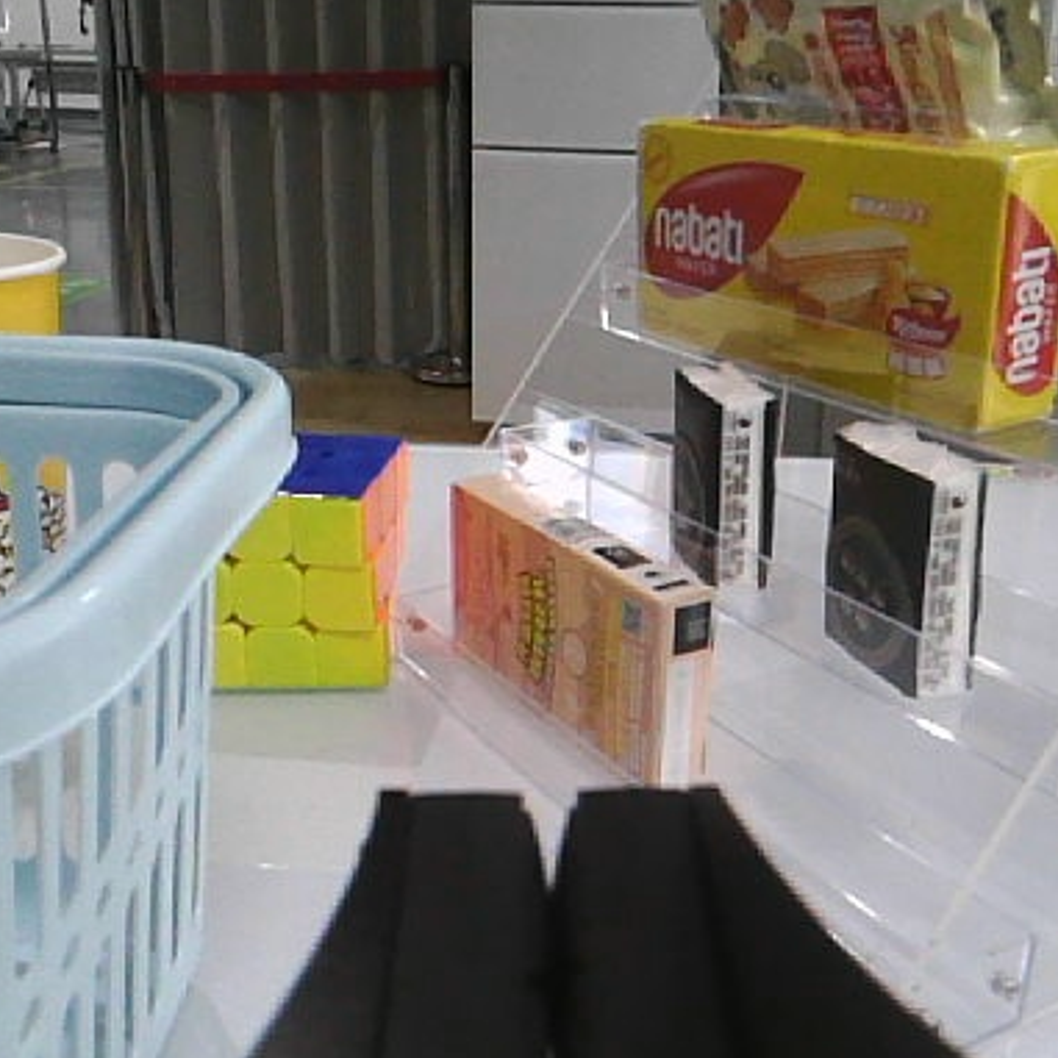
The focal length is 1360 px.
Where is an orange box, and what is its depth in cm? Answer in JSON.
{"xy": [881, 267], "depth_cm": 47.6}
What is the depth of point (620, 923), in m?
0.096
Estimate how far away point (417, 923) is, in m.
0.094
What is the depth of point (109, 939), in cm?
31.1
